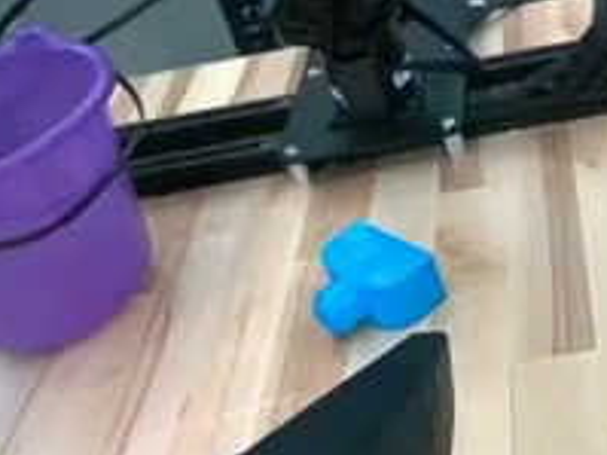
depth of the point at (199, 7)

309.9 cm.

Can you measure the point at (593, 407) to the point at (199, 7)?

278.5 cm.

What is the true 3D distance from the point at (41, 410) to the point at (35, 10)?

320.0 cm.

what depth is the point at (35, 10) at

359.3 cm.

